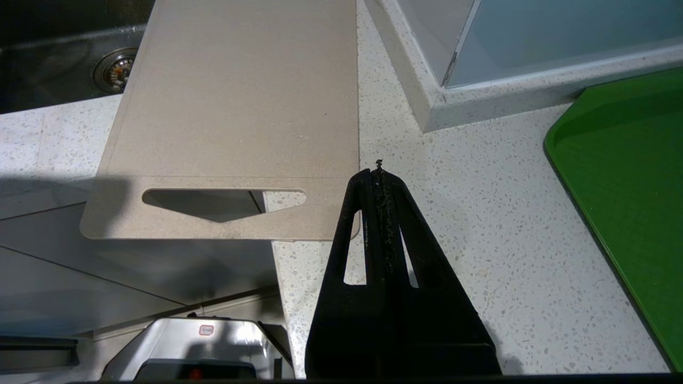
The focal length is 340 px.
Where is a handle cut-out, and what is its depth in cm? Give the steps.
Location: (223, 201)
Opposite edges: (152, 205), (292, 206)
Apparent size = √((292 − 152)² + (206 − 205)²) = 140 px
True size ≈ 13.3 cm
Distance from the camera = focal length × true size / apparent size = 340 × 13.3 / 140 = 32.3 cm
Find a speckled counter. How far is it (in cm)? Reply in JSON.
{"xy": [479, 224], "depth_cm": 29.6}
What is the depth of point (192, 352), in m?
0.815
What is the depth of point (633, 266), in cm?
28.7
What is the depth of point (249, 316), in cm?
109.1
